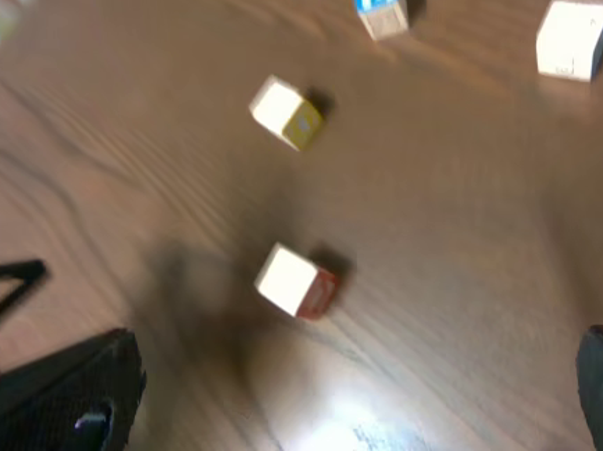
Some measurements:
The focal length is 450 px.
Considering only the vertical axis of the image, is the pale cube at <293, 283> down or up from the blue-sided cube at <380, 4>?
a) down
b) up
a
To avoid the blue-sided cube at <380, 4>, does the gripper go right or left?
a) right
b) left
b
Should a helper move the pale cube at <293, 283> left or right, as seen here, to put it in line with the gripper?
a) left
b) right
b
gripper goes 2.6 inches forward, fingertips short of the pale cube at <293, 283>?
a) Yes
b) No
a
